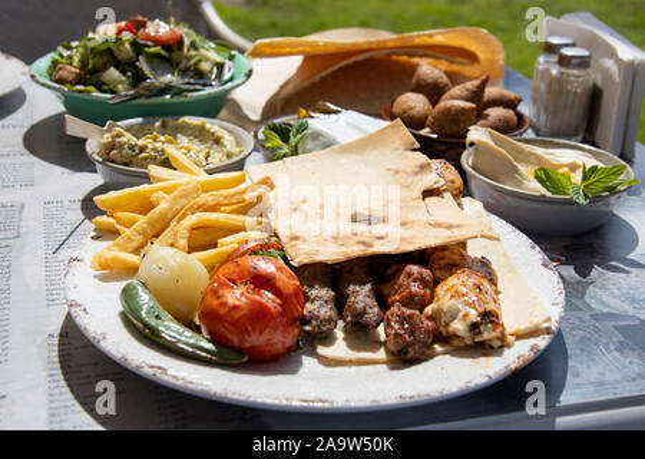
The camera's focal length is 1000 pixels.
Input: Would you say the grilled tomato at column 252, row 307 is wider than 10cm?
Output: No.
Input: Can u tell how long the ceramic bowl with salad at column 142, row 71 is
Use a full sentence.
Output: The physical length of the ceramic bowl with salad at column 142, row 71 comes to roughly 19.6cm.
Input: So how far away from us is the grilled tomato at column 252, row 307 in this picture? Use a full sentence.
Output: The camera is separated from the grilled tomato at column 252, row 307 by 56.4cm.
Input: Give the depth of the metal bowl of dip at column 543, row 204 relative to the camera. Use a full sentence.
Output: The metal bowl of dip at column 543, row 204 lies at roughly 72.6cm from the camera.
